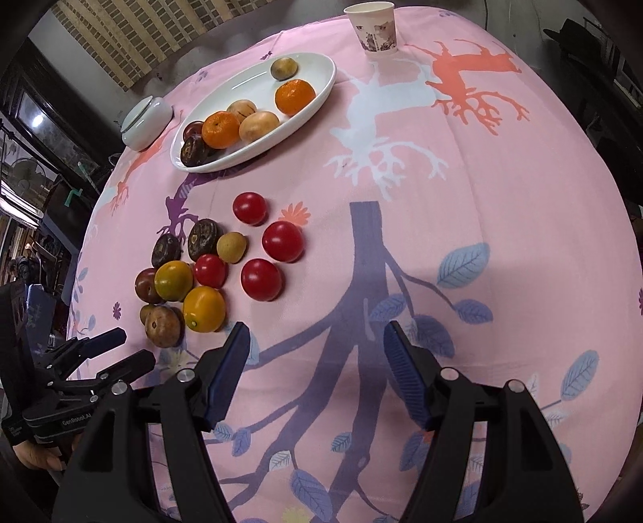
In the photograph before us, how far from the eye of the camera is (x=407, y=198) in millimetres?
181

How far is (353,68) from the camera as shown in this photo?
26.4cm

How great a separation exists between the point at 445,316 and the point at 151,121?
607 millimetres

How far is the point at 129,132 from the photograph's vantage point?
0.37 meters

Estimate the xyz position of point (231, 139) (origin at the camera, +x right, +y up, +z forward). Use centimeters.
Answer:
(-9.6, 13.6, 23.7)

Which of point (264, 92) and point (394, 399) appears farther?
point (264, 92)

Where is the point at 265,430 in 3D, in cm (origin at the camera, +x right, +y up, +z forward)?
(-4.1, -12.8, 15.5)

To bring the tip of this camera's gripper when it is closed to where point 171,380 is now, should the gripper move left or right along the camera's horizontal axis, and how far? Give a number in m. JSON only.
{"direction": "left", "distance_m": 0.053}

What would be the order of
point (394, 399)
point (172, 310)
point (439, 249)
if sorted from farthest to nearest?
point (172, 310), point (439, 249), point (394, 399)

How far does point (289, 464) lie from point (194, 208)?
0.28 metres

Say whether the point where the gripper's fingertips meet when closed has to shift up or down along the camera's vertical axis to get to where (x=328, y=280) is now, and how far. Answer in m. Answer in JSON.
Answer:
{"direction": "up", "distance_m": 0.024}

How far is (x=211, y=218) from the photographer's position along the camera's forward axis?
0.807 feet

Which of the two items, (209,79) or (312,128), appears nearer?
(312,128)

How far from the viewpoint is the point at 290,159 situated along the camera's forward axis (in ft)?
0.78

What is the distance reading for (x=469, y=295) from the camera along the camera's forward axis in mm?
142

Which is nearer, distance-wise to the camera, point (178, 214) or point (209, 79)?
point (178, 214)

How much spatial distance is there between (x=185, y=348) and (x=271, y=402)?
0.10 metres

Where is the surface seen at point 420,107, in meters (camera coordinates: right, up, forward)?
(0.106, 0.161, 0.203)

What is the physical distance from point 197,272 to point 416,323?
18.2 centimetres

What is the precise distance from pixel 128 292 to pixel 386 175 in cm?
34.7

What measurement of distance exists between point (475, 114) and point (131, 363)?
0.37 meters

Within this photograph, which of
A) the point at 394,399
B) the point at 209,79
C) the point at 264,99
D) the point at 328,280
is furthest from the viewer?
the point at 209,79

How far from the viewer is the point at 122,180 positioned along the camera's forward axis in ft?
1.33

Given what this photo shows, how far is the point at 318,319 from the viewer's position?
0.17 metres

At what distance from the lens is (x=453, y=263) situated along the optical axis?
15.3cm

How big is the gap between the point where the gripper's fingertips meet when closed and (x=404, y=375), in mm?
55

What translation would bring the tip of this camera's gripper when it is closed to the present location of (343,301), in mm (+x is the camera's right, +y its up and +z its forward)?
(16, 9, 45)
